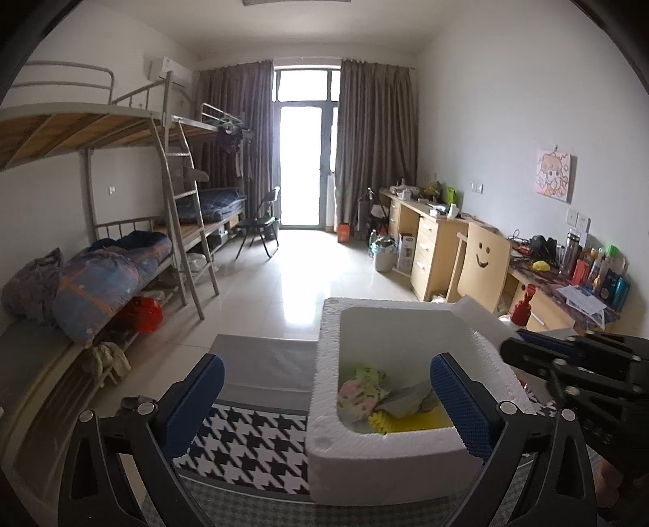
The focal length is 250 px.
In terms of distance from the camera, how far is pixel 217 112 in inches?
82.98

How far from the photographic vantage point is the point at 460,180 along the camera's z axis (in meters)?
2.118

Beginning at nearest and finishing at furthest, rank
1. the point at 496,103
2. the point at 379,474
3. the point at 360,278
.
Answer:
the point at 379,474 → the point at 496,103 → the point at 360,278

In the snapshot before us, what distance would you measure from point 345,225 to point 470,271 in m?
2.274

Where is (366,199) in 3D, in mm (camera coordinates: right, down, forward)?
(515, -1069, 3067)

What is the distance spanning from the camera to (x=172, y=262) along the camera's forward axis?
1600mm

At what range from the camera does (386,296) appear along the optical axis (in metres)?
2.099

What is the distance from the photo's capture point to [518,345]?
0.125 meters

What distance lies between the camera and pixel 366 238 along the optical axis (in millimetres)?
3232

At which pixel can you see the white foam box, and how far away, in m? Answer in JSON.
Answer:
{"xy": [324, 405], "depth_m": 0.148}

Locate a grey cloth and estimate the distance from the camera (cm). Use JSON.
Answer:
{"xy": [405, 399], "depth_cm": 22.7}

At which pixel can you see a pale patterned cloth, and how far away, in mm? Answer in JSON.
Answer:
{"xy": [359, 391], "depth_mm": 247}

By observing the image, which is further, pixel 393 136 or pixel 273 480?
pixel 393 136

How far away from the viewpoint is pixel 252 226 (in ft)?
9.169

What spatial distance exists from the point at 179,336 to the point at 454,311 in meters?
1.692

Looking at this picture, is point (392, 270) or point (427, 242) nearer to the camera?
point (427, 242)

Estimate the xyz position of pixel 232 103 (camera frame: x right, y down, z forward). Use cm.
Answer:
(-136.1, -259.0, 275.7)

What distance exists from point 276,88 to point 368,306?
12.966ft

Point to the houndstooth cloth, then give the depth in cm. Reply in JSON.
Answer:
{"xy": [252, 442], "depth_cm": 25.6}

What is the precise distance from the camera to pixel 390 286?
2.266 meters

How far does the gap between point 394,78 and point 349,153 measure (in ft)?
4.819
